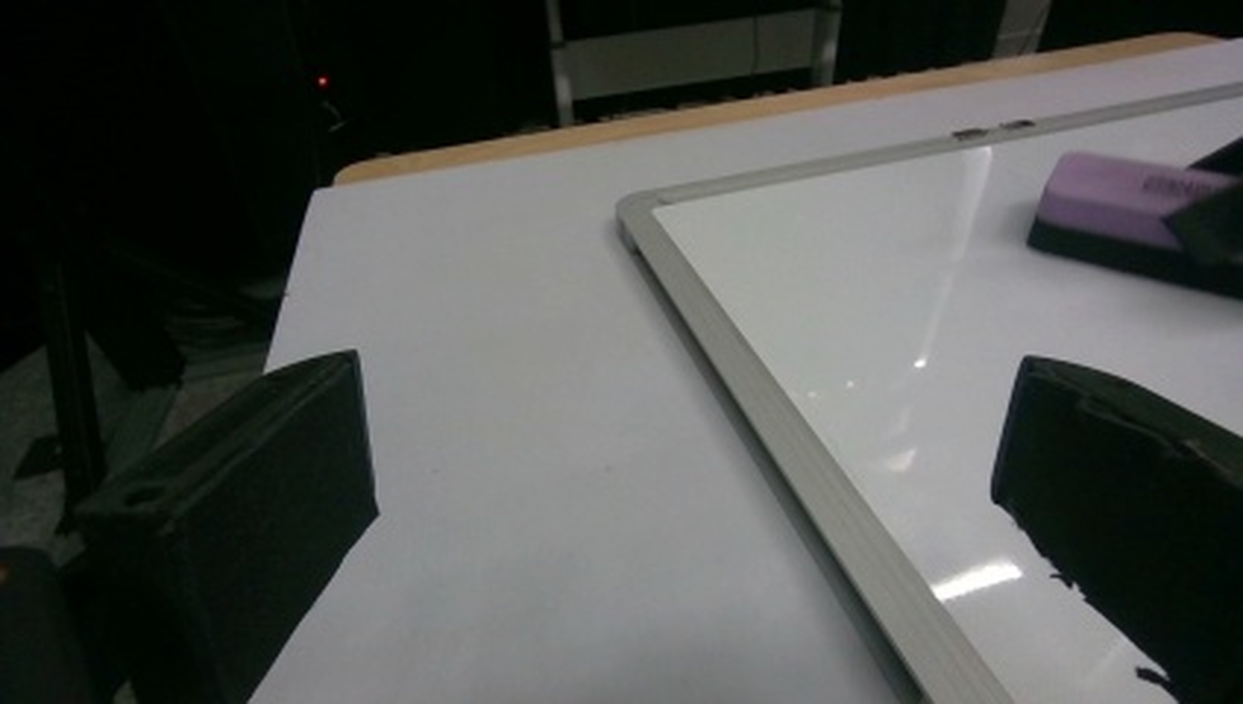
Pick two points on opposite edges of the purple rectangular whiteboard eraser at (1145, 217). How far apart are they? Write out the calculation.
Real size ≈ 4.4 cm
Endpoints: (1134, 270), (1157, 164)
Apparent size = √((1157 - 1134)² + (270 - 164)²) = 108 px
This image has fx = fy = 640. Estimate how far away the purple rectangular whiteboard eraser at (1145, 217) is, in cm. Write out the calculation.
Depth = focal length × real size / apparent size = 640 × 4.4 / 108 = 26.1 cm
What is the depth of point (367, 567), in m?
0.183
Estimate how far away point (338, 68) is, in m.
1.650
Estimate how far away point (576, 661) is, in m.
0.157
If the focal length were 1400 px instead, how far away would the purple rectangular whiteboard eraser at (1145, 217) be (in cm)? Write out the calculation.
Depth = focal length × real size / apparent size = 1400 × 4.4 / 108 = 57.0 cm
